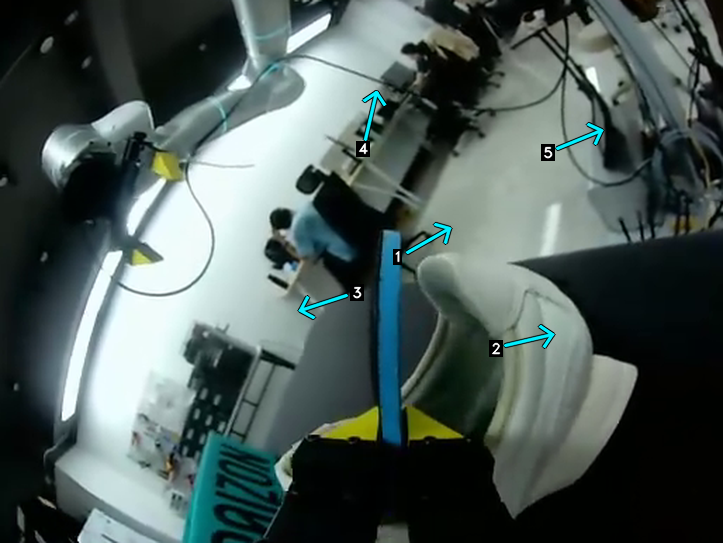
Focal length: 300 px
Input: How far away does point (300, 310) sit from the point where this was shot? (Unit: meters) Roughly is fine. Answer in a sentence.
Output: In this image, the depth of point (300, 310) is roughly 3.0 metres.
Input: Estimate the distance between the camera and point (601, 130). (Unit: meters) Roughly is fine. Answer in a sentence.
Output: The camera sees point (601, 130) at a depth of 0.6 metres.
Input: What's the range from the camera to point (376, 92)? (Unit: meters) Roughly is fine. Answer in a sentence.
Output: The camera is separated from point (376, 92) by 3.7 metres.
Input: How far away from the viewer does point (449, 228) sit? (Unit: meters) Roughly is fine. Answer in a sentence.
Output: From the viewpoint of this photo, point (449, 228) is 2.2 metres away.
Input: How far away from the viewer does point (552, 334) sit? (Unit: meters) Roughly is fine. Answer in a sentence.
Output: The depth at point (552, 334) is 0.1 metres.
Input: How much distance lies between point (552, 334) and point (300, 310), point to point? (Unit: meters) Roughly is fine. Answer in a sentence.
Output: Point (552, 334) and point (300, 310) sit about 3.0 metres from each other.
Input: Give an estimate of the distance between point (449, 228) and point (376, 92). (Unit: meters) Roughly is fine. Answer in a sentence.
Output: The segment joining point (449, 228) and point (376, 92) has a length of 2.8 metres.
